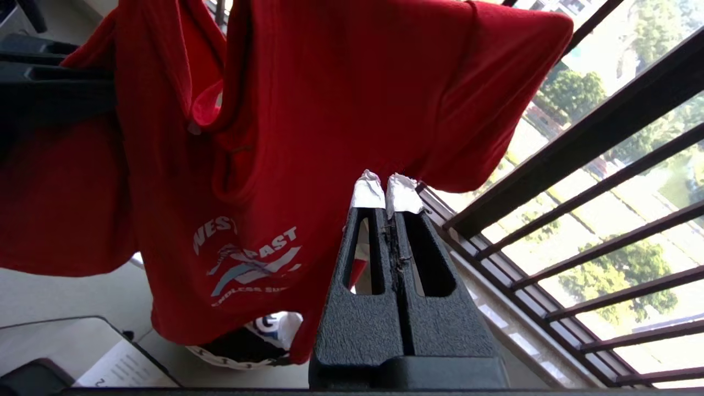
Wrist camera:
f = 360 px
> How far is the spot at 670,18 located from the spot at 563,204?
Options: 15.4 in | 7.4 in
15.4 in
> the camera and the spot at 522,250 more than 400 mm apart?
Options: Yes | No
Yes
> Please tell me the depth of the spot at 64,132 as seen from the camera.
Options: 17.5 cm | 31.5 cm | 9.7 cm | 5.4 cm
17.5 cm
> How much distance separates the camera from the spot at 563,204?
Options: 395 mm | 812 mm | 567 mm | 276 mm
812 mm
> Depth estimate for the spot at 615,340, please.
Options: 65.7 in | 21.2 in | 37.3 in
37.3 in
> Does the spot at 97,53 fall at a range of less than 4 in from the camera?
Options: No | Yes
No
